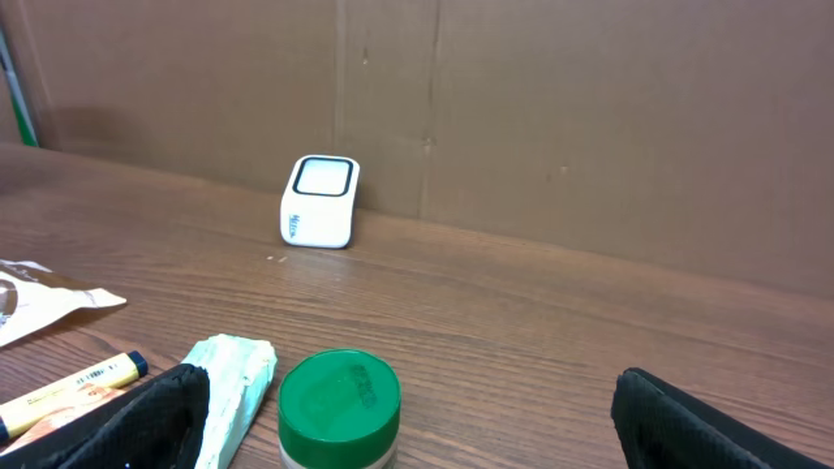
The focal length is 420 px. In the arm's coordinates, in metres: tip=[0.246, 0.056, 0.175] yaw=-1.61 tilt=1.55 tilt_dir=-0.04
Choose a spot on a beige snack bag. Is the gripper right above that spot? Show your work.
Beige snack bag: at (42, 295)
Going straight down, the gripper lands: below the picture
Error right in the picture ≈ -0.309 m
Error up in the picture ≈ 0.228 m
Picture right, in the arm's axes = (cos(yaw), sin(yaw)) = (cos(-1.61), sin(-1.61)) = (-0.039, -0.999)
Picture up, in the arm's axes = (-sin(yaw), cos(yaw)) = (0.999, -0.039)
Move = error right · picture right + error up · picture up = -0.309 · (-0.039, -0.999) + 0.228 · (0.999, -0.039) = (0.240, 0.300) m
New position = tip + move = (0.246, 0.056) + (0.240, 0.300) = (0.486, 0.356) m
Length of the move = √(0.240² + 0.300²) = 0.384 m
Lined up (within 0.02 m)? 0.384 ≥ 0.02, so no
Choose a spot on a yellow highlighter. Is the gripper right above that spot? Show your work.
Yellow highlighter: at (123, 369)
Going straight down, the gripper lands: below the picture
Error right in the picture ≈ -0.207 m
Error up in the picture ≈ 0.168 m
Picture right, in the arm's axes = (cos(yaw), sin(yaw)) = (cos(-1.61), sin(-1.61)) = (-0.039, -0.999)
Picture up, in the arm's axes = (-sin(yaw), cos(yaw)) = (0.999, -0.039)
Move = error right · picture right + error up · picture up = -0.207 · (-0.039, -0.999) + 0.168 · (0.999, -0.039) = (0.176, 0.200) m
New position = tip + move = (0.246, 0.056) + (0.176, 0.200) = (0.422, 0.256) m
Length of the move = √(0.176² + 0.200²) = 0.266 m
Lined up (within 0.02 m)? 0.266 ≥ 0.02, so no
